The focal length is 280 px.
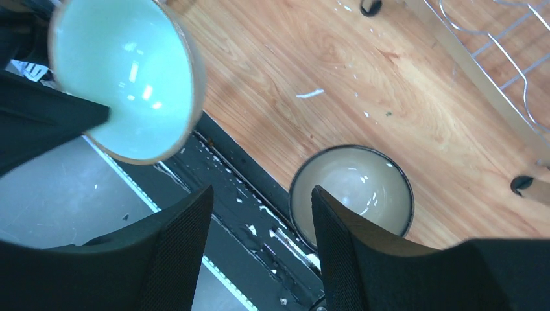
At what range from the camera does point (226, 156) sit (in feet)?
1.244

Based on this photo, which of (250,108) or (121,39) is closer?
(121,39)

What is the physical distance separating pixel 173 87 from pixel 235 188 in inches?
7.72

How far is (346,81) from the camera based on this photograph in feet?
1.087

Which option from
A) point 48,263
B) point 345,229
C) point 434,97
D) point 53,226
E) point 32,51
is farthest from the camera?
point 53,226

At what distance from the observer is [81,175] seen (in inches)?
16.81

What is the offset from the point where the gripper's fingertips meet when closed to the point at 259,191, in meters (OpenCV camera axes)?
(-0.012, 0.031, 0.224)

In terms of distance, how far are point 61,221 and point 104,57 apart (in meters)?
0.363

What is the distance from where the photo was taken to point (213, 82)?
0.368 metres

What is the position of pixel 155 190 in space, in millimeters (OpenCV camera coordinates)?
(-167, 53, 400)

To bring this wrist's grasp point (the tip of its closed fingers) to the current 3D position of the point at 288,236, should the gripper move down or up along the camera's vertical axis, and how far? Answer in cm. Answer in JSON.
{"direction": "down", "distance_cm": 8.9}

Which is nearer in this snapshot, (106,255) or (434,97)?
(106,255)

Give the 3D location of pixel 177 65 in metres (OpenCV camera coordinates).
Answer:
(-0.068, -0.063, 0.199)

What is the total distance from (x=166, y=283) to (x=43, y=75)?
49.4 centimetres

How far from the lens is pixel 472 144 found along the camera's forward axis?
12.15 inches

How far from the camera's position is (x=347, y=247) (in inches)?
3.00

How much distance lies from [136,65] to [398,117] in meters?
0.275

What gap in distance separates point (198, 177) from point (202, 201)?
27.3 centimetres

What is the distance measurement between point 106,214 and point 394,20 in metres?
0.474

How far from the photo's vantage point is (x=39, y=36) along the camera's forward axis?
13.33 inches

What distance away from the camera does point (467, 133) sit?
30.9cm

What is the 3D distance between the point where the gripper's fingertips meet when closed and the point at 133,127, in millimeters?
134

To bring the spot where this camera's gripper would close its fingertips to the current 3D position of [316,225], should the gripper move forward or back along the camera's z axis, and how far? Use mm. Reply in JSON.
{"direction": "back", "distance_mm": 20}

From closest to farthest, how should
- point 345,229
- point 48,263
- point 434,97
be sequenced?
point 48,263 → point 345,229 → point 434,97

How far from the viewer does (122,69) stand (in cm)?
21.7

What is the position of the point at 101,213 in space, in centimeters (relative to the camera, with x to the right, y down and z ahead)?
(-26.2, 9.1, 42.4)
